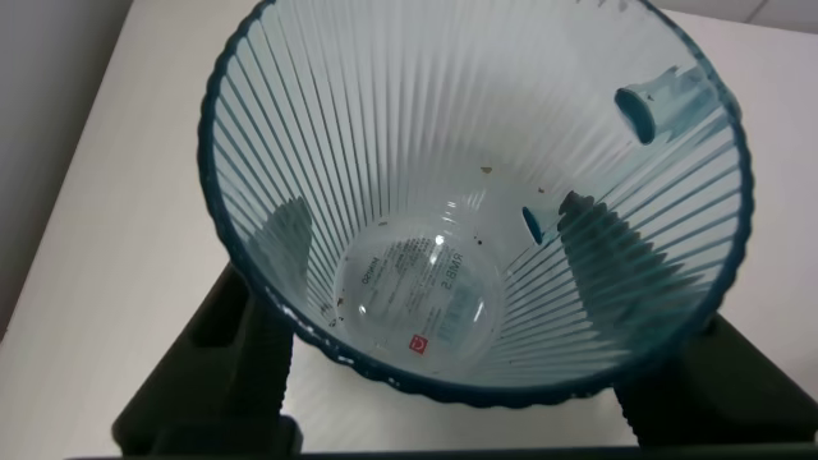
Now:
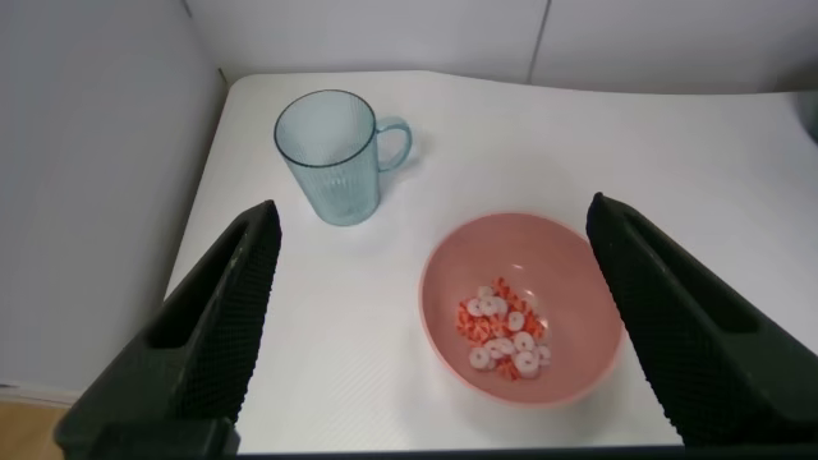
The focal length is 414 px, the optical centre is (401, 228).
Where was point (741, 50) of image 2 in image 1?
out of view
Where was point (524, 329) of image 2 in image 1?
out of view
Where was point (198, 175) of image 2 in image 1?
[46, 217]
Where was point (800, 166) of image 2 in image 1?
out of view
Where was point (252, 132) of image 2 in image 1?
[177, 113]
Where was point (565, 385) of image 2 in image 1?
out of view
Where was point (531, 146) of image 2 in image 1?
[816, 168]
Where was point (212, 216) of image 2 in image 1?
[65, 352]
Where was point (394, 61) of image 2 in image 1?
out of view
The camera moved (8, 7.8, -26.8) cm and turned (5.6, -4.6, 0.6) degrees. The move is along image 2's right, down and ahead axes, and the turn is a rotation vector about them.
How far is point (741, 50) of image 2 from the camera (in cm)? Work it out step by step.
Same point in image 1: out of view, so can't triangulate
Estimated depth ≈ 48.0 cm
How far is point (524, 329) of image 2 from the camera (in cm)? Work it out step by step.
Same point in image 1: out of view, so can't triangulate
Estimated depth ≈ 34.0 cm
